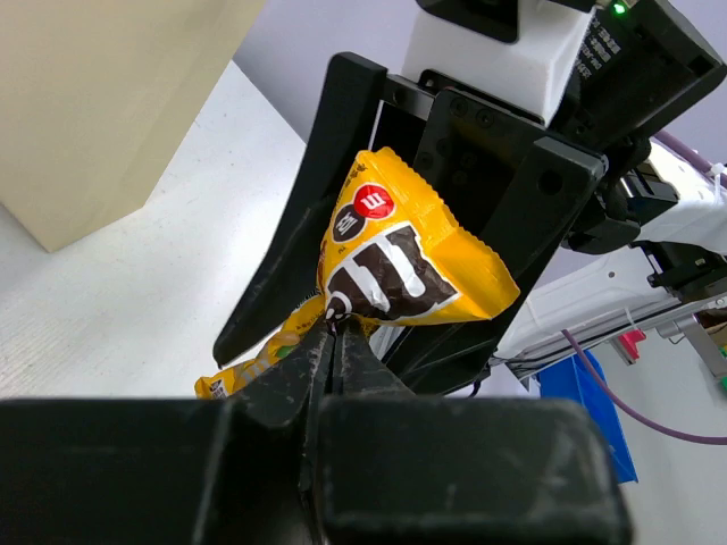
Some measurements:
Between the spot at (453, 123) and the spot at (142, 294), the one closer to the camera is the spot at (453, 123).
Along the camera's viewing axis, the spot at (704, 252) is 412 mm out.
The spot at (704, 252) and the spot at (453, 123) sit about 392 mm from each other.
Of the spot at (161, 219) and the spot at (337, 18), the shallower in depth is the spot at (161, 219).
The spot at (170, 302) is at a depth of 428 mm.
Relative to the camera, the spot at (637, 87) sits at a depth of 181 mm.
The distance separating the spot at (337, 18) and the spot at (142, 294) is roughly 525 mm.
